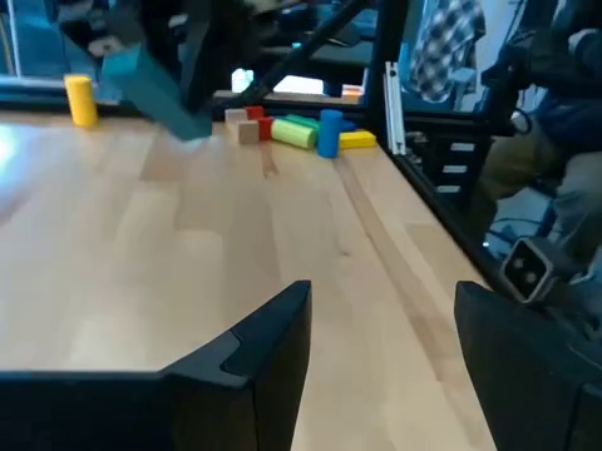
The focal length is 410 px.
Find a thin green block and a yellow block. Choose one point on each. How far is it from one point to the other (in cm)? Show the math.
Thin green block: at (291, 133), depth ~ 56.5 cm
Yellow block: at (77, 82), depth ~ 52.0 cm
Gap across the image ~ 27.9 cm
Depth gap = 56.5 - 52.0 = 4.5 cm
Distance = sqrt(gap across the image**2 + depth gap**2) = sqrt(27.9**2 + 4.5**2) = 28.3 cm
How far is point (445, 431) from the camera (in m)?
0.240
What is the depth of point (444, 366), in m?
0.281
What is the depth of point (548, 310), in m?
0.317
